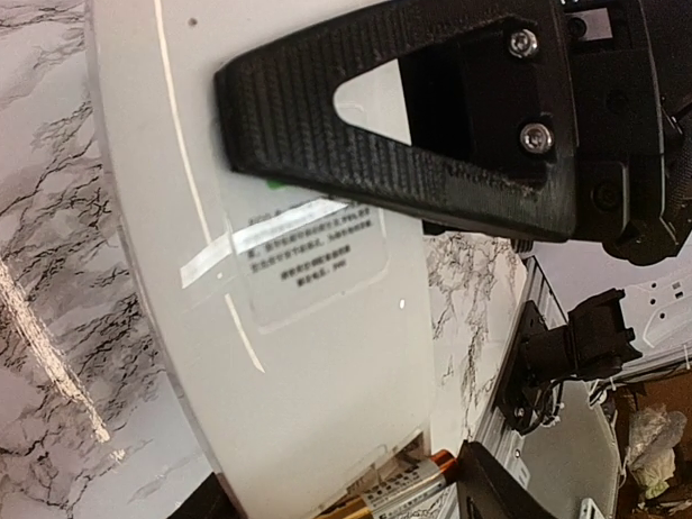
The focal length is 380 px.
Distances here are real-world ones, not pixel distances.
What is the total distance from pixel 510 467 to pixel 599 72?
394 millimetres

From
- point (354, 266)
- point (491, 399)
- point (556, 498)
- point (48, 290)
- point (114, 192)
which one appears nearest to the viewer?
point (114, 192)

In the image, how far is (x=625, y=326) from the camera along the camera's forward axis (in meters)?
0.314

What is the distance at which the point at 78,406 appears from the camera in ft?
0.467

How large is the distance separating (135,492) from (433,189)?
0.626 ft

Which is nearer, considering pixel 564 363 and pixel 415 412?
pixel 415 412

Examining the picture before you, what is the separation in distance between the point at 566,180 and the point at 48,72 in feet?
0.961

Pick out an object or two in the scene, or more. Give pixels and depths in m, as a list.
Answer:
- white remote control (311,327): 0.060 m
- gold battery (392,498): 0.080 m

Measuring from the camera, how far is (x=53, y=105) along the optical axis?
0.587ft

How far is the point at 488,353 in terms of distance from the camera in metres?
0.385

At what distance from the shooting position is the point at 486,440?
0.328 m

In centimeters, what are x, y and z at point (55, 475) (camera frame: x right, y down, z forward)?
(-13.6, 9.9, 12.1)

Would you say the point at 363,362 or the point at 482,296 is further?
the point at 482,296

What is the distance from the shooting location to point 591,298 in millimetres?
360

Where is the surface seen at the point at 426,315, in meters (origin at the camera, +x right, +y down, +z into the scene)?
(0.017, 0.012, 0.078)

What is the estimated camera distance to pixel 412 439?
8.5 centimetres

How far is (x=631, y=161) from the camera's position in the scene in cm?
7.5

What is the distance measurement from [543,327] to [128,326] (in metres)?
0.504
